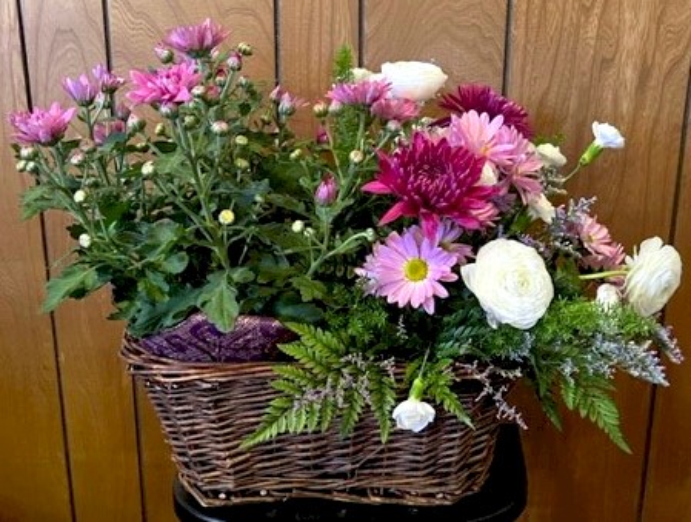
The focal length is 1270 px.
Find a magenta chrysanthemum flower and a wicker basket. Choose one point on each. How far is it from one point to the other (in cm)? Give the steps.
Magenta chrysanthemum flower: pixel (434, 185), depth: about 90.3 cm
Wicker basket: pixel (303, 459), depth: about 100.5 cm
Gap in the image plane: about 23.2 cm
Depth gap = 100.5 - 90.3 = 10.2 cm
Distance = sqrt(gap in the image plane^2 + depth gap^2) = sqrt(23.2^2 + 10.2^2) = 25.3 cm
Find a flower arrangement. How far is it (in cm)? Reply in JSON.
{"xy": [347, 233], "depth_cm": 98.9}
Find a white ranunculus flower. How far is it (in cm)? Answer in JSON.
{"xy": [510, 284], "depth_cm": 91.1}
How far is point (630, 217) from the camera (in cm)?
125.4
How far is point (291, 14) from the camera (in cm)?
119.3
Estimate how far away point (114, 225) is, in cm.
98.1
